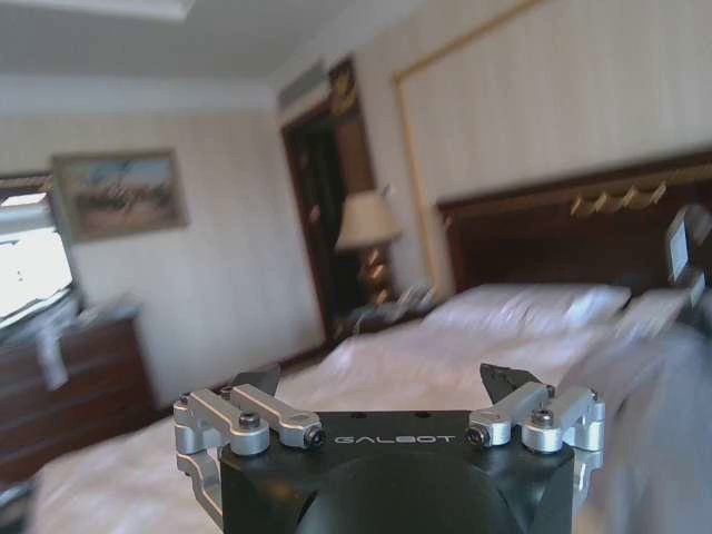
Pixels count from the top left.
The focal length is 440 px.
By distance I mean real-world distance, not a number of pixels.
Q1. distance between the spot at pixel (176, 201) and the spot at pixel (280, 253)?
A1. 0.97 meters

Q2. How far does the spot at pixel (194, 288) lie from the point of view of this shot?
A2. 3.50 meters

Q3. Estimate the distance from the camera to the spot at pixel (8, 233).
A3. 2.78 meters

Q4. Checking: how far is the spot at pixel (176, 201) from my camera right now?
A4. 3.41 meters

Q5. between the spot at pixel (280, 253) and the spot at pixel (23, 408) which is further from camera
A5. The spot at pixel (280, 253)

Q6. How far does the spot at pixel (88, 367) lie from the point of view of this shot?
A6. 2.64 meters

Q7. What is the depth value of the spot at pixel (26, 396)?
A7. 2.46 meters

